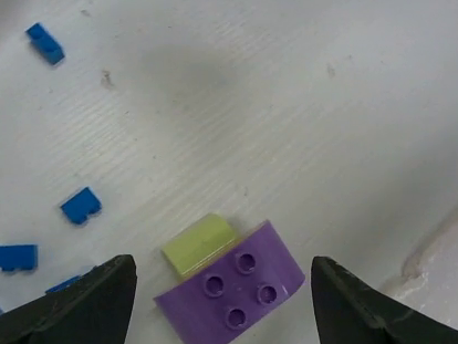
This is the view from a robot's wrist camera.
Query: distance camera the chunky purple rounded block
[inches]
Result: About 7.2 inches.
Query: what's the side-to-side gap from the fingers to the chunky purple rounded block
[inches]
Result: Right: 0.4 inches.
